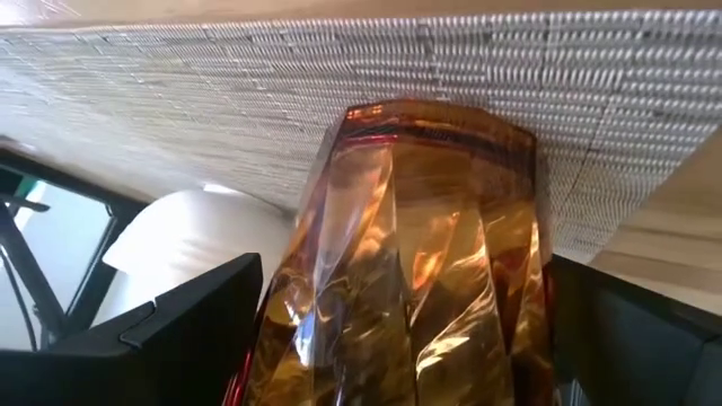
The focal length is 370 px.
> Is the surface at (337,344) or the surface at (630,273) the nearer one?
The surface at (337,344) is closest.
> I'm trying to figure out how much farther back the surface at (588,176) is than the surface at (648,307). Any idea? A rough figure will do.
3 centimetres farther.
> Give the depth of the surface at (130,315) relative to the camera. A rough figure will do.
I'd say 7 centimetres.
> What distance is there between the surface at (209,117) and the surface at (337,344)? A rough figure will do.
Just about 10 centimetres.
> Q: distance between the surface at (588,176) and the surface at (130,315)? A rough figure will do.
11 centimetres
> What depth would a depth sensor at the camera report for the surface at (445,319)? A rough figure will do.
Around 8 centimetres.
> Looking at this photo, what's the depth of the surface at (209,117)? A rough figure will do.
Depth: 14 centimetres.
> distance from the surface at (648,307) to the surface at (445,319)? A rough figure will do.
approx 4 centimetres
